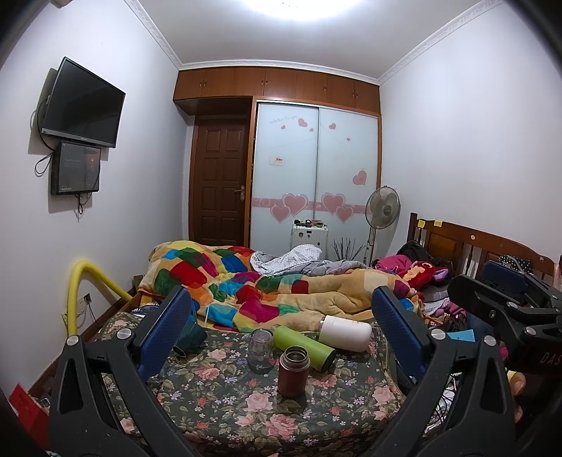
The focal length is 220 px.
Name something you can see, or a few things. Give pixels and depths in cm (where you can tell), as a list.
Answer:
- green tumbler (304, 343)
- dark teal cup (189, 337): 44.9 cm
- reddish-brown flask (293, 370): 32.9 cm
- flowered bedspread (218, 397): 33.5 cm
- white tumbler (346, 332): 48.3 cm
- clear glass jar (261, 349)

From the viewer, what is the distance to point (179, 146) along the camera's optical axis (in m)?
2.563

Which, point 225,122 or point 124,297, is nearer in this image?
point 124,297

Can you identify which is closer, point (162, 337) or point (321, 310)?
point (162, 337)

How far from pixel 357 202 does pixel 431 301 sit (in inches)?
63.03

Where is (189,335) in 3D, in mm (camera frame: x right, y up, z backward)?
(-231, -269, -451)

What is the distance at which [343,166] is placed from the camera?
2367 millimetres

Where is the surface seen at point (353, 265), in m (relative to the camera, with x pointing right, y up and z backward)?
(0.380, -0.209, -1.100)

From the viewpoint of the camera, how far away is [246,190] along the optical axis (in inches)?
91.79

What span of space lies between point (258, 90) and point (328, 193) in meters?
1.471

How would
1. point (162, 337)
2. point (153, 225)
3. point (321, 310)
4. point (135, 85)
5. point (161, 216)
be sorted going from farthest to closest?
1. point (161, 216)
2. point (153, 225)
3. point (135, 85)
4. point (321, 310)
5. point (162, 337)

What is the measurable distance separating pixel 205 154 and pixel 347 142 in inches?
76.13

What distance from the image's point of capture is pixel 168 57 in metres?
1.617

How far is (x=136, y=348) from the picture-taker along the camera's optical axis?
66mm

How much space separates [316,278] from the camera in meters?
1.021

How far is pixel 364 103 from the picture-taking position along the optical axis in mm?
2232

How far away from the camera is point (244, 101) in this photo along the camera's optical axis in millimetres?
2266

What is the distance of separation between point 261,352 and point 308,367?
13.9 cm
